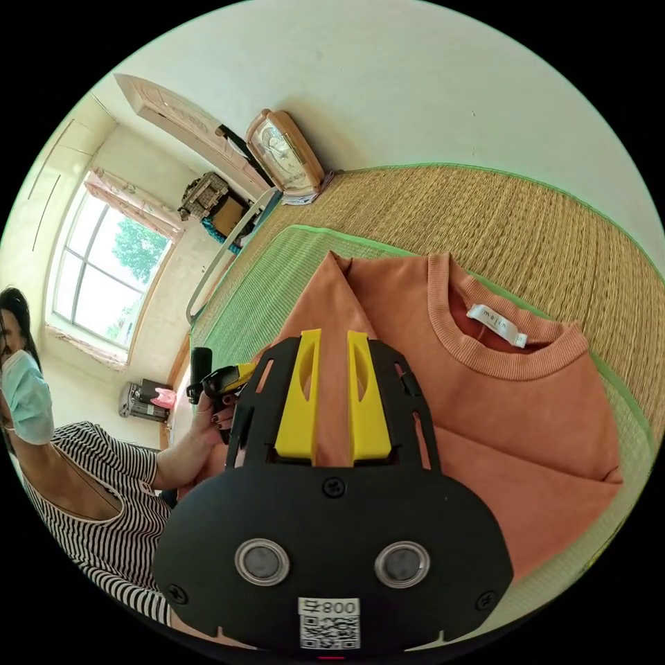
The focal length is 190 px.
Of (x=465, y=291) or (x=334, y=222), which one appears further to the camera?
(x=334, y=222)

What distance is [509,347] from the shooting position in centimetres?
16.6

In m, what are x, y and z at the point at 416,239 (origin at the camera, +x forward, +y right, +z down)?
(0.293, 0.139, -0.170)

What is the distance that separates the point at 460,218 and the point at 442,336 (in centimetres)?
21.7

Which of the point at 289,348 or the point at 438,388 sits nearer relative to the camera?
the point at 289,348

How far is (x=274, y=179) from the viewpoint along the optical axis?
2.355 feet

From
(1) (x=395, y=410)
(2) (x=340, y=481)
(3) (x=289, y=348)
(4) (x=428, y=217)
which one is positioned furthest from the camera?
(4) (x=428, y=217)

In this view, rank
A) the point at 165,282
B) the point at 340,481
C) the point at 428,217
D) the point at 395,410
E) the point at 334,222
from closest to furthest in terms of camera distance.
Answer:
the point at 340,481, the point at 395,410, the point at 428,217, the point at 334,222, the point at 165,282

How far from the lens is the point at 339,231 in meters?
0.43

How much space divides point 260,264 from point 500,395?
74.4 cm

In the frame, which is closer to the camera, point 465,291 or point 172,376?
point 465,291

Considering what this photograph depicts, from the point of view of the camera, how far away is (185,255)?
2251 millimetres

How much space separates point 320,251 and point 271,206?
2.323ft

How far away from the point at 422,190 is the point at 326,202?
333 millimetres

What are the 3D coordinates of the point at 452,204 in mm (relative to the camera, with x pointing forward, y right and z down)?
(263, 211, -242)

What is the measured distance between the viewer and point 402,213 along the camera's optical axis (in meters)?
0.33

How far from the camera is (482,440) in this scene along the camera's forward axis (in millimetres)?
151

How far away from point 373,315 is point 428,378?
123 millimetres

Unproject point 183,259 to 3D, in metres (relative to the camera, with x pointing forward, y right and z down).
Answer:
(2.251, -2.298, -1.183)

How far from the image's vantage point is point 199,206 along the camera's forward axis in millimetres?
1473

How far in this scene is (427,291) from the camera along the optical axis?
23.4cm

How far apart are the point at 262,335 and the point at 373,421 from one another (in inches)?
17.71

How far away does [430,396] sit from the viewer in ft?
0.66
